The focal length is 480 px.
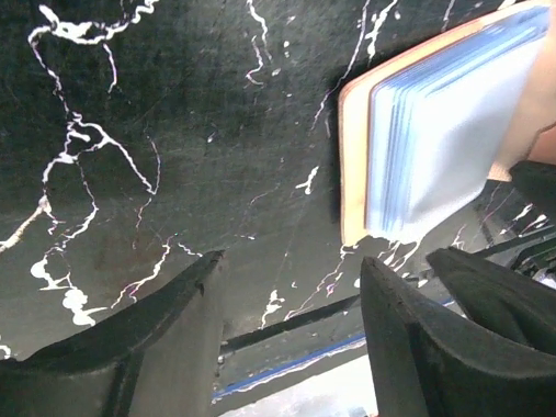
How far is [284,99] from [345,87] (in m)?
0.022

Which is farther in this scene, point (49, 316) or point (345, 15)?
point (49, 316)

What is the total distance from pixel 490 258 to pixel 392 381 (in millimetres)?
339

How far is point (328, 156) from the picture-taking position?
183 millimetres

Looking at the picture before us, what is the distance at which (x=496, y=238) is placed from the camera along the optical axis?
0.359 metres

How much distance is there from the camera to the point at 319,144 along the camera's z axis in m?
0.175

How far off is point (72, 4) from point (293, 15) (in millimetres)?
55

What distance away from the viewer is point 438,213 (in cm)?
22.2

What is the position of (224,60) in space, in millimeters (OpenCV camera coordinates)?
(-14, -40, 129)

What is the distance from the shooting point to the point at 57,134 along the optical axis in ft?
0.410

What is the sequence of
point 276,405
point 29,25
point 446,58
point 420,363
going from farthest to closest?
point 276,405 > point 446,58 > point 29,25 > point 420,363

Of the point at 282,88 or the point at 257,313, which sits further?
the point at 257,313

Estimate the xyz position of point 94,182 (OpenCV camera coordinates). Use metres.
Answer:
(-0.054, -0.008, 0.143)

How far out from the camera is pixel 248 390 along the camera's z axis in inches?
14.69

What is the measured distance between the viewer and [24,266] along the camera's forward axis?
15.8cm

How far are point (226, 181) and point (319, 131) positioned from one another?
1.49 inches

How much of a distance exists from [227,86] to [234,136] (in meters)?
0.021

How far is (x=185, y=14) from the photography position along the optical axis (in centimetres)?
11.4

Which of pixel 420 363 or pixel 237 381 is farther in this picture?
pixel 237 381

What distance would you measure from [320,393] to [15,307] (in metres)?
0.396

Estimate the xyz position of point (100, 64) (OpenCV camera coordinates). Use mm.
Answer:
(-42, -35, 115)

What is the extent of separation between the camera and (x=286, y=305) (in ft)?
0.921

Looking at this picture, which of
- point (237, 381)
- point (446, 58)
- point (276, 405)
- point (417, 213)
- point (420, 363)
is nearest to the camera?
point (420, 363)
